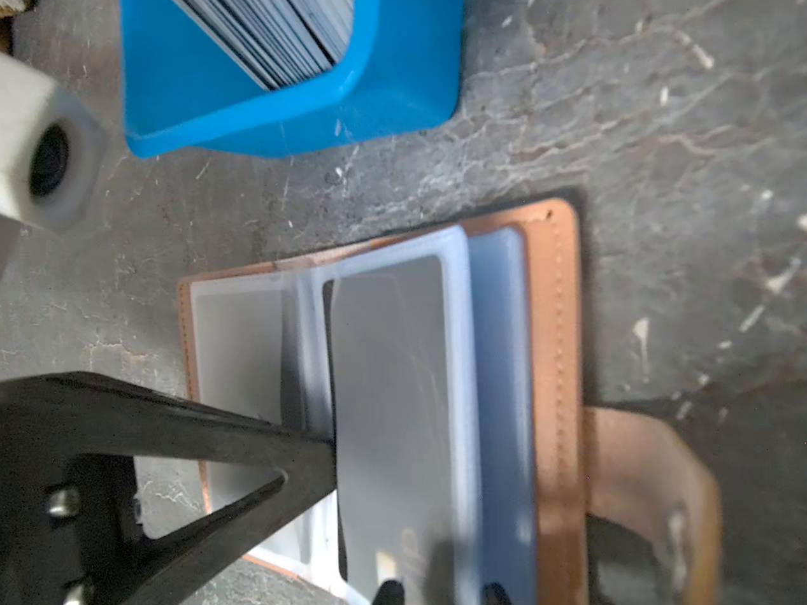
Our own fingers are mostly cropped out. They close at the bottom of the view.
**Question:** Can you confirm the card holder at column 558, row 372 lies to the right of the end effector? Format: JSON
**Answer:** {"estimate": true}

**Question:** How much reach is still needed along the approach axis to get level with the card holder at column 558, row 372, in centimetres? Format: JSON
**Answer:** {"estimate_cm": 1.9}

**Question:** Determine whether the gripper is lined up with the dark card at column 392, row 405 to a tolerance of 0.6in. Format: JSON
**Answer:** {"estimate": false}

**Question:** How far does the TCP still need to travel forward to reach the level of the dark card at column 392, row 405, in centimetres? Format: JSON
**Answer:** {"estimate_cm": 3.0}

